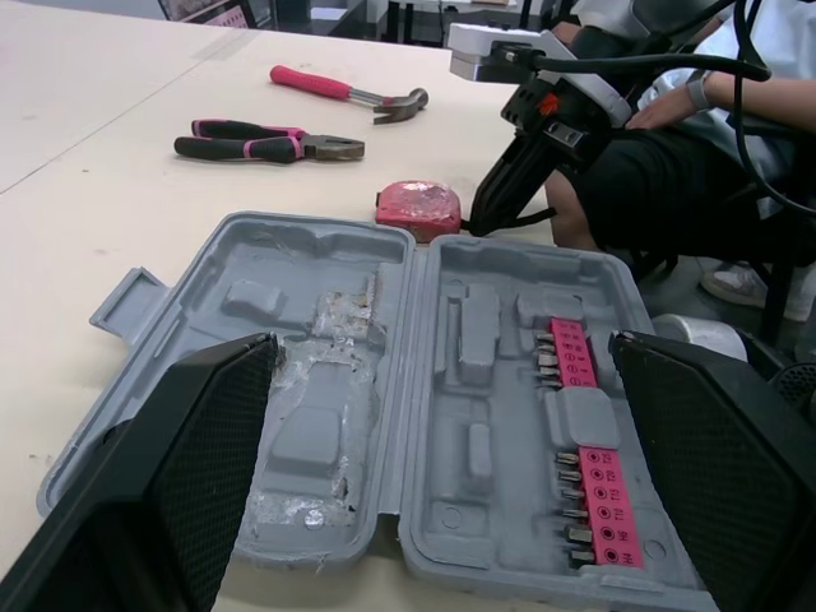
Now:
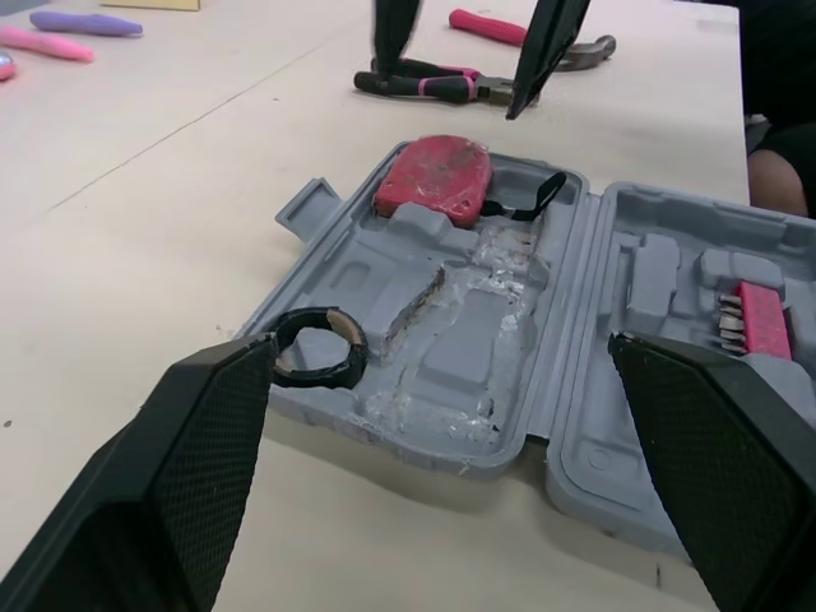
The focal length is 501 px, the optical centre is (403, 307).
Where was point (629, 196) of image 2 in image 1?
[451, 249]
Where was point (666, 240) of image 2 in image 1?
[486, 288]
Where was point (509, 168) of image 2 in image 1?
[339, 232]
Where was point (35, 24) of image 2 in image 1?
out of view
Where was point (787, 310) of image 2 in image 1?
[588, 339]
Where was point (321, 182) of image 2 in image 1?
[142, 272]
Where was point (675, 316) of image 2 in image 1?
[503, 359]
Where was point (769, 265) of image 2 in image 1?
[571, 299]
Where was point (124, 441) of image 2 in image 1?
on the gripper
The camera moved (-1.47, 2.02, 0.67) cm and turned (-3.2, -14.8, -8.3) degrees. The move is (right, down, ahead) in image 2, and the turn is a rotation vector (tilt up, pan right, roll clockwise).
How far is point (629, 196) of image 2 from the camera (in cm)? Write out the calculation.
Same point in image 1: (451, 249)
Lens distortion: small
Corrected for the turn = (451, 249) rotated by (3.2, 14.8, 8.3) degrees = (599, 234)
Disparity in y = 234 − 196 = 38 px
Pixels from centre = 234 − 307 = -73 px
Depth = (focal length × move down − pixels from centre × move ahead) / disparity = (501 × 2.02 − (-73) × 0.67) / 38 = (1012.02 − (-48.91)) / 38 = 1060.93 / 38 = 27.9 cm
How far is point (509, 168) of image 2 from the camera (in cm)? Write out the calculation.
Same point in image 1: (339, 232)
Lens distortion: small
Corrected for the turn = (339, 232) rotated by (3.2, 14.8, 8.3) degrees = (483, 204)
Disparity in y = 204 − 168 = 36 px
Pixels from centre = 204 − 307 = -103 px
Depth = (focal length × move down − pixels from centre × move ahead) / disparity = (501 × 2.02 − (-103) × 0.67) / 36 = (1012.02 − (-69.01)) / 36 = 1081.03 / 36 = 30.0 cm
